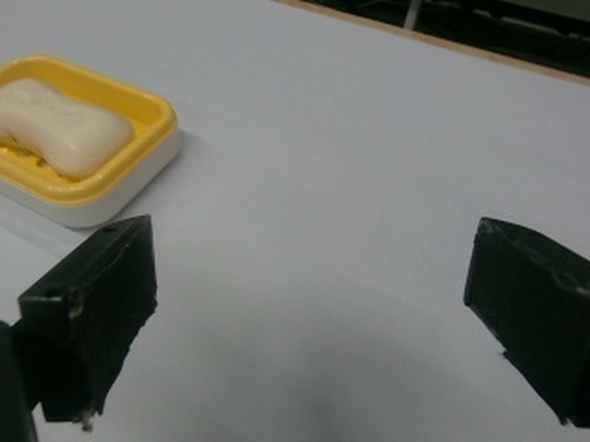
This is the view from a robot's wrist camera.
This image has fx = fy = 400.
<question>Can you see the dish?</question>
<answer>yes</answer>
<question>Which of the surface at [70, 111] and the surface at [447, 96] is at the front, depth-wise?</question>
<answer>the surface at [70, 111]</answer>
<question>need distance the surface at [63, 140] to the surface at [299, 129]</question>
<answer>approximately 6.1 inches</answer>
